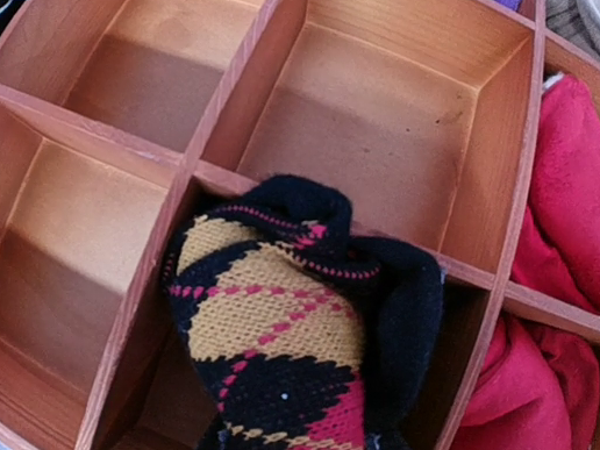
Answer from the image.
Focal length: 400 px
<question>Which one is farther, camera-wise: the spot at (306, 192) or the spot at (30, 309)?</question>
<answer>The spot at (30, 309), I'd say.</answer>
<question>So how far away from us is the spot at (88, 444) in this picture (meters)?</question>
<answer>I'd estimate 0.078 m.</answer>
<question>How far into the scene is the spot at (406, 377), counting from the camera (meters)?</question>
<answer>The depth is 0.073 m.</answer>
